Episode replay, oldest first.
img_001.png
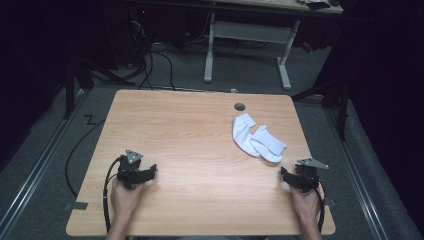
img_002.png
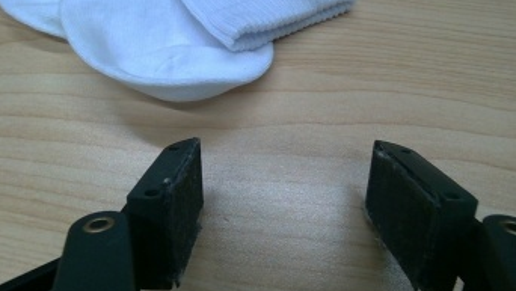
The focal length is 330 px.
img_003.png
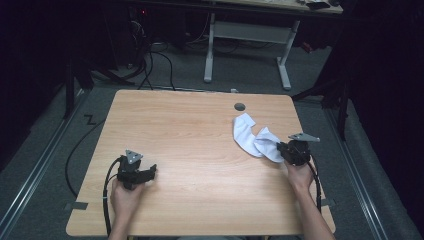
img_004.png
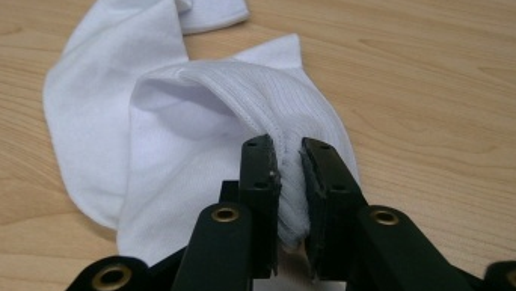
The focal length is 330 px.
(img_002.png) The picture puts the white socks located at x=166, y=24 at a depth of 138 millimeters.
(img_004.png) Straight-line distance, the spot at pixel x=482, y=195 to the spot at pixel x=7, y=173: 229 millimeters.
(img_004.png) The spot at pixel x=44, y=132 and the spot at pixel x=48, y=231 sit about 58 millimeters from each other.
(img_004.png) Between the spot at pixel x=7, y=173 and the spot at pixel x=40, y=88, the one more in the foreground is the spot at pixel x=7, y=173.
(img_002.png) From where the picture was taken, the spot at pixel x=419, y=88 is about 131 millimeters away.
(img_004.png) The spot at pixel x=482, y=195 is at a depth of 155 millimeters.
